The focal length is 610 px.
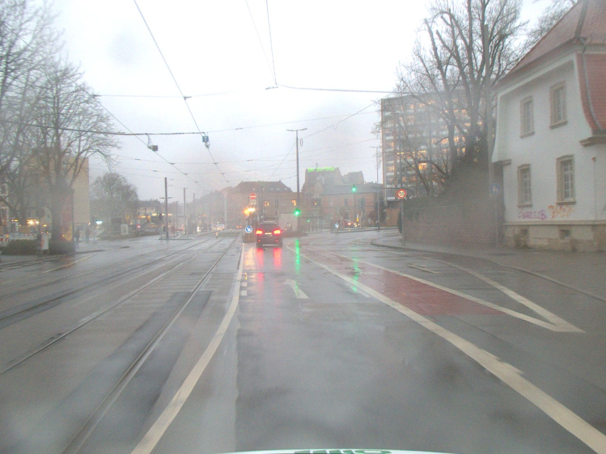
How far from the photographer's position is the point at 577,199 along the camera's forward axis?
82.6 ft

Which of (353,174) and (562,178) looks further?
(353,174)

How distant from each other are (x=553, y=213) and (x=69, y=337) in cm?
2392

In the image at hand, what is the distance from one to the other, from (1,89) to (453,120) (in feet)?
98.5

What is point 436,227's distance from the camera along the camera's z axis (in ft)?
134

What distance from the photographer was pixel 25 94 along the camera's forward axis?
30.8 metres

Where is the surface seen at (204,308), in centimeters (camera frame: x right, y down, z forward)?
(-182, 143, 1136)

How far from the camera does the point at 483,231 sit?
3241 cm

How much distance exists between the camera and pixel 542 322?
975 cm

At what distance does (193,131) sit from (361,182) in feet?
45.5

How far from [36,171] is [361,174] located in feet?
72.4

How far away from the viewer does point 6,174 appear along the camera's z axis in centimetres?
3024

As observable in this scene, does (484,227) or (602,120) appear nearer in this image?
(602,120)

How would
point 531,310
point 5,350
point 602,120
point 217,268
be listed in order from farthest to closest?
1. point 217,268
2. point 602,120
3. point 531,310
4. point 5,350

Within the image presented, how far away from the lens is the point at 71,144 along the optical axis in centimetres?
4079

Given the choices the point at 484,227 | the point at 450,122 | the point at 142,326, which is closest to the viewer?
the point at 142,326

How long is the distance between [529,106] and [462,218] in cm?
814

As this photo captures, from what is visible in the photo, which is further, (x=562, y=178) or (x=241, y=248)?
(x=241, y=248)

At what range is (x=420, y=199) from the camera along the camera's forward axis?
5052 cm

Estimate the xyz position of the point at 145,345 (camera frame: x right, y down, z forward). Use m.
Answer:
(-2.02, 1.46, 7.88)

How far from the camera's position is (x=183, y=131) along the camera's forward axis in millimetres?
31380

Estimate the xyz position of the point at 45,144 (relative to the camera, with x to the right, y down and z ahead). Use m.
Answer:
(-17.23, -5.25, 41.12)

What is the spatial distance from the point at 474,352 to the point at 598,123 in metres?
19.2
